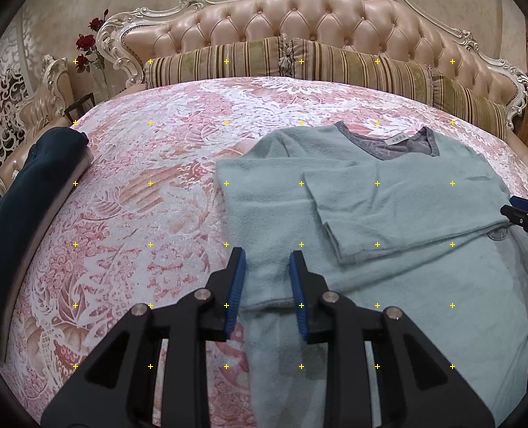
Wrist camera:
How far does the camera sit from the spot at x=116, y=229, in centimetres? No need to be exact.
15 centimeters.

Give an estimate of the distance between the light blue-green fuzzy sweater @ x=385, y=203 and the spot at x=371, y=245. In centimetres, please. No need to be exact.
4 centimeters.

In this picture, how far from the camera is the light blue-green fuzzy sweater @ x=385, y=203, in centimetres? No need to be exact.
15 centimeters.

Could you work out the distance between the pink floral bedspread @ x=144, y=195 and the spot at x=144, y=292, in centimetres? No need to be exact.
9 centimeters.

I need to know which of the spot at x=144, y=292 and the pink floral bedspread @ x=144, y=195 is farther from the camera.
The pink floral bedspread @ x=144, y=195.

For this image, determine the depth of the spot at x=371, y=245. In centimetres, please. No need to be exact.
12 centimeters.

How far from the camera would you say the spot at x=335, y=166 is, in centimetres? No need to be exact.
17 centimeters.

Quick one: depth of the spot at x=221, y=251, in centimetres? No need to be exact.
14 centimeters.

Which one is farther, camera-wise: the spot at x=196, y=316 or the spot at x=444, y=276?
The spot at x=444, y=276.

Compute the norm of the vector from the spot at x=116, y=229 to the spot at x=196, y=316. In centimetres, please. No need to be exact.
14 centimeters.

